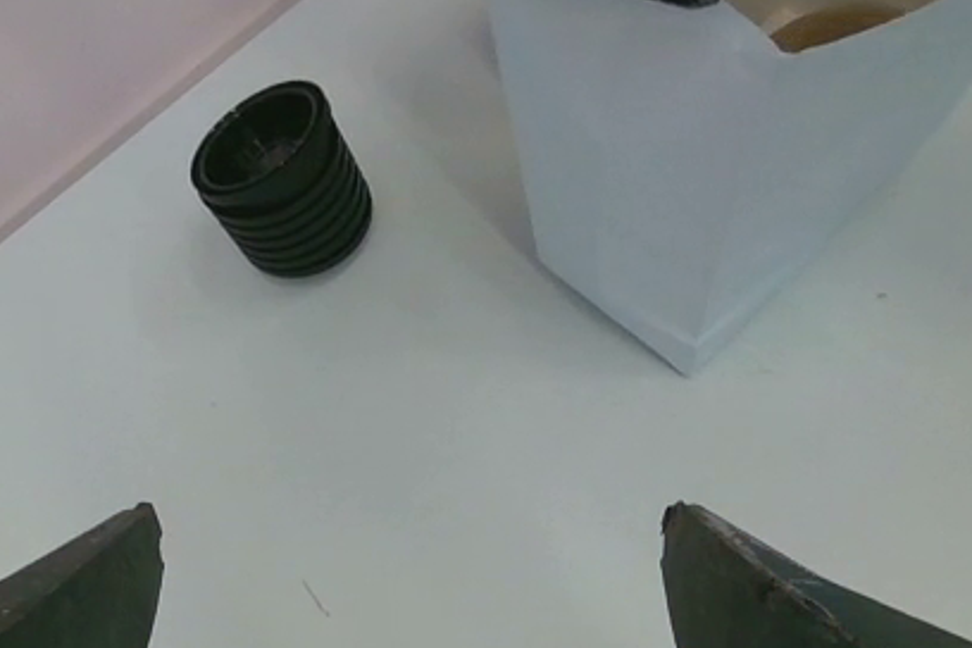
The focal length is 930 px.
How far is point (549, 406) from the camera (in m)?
0.507
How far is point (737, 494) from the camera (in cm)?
46.0
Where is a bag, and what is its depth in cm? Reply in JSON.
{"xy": [696, 148], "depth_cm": 31.4}
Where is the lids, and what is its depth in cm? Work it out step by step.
Position in the image: (284, 182)
Edge pixels: (240, 103), (326, 273)
Size in the image = sqrt((326 - 240)^2 + (273 - 103)^2) = 191 px
Real size ≈ 11.1 cm
Distance = focal length * real size / size in the image = 930 * 11.1 / 191 = 54.0 cm
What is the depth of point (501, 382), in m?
0.521
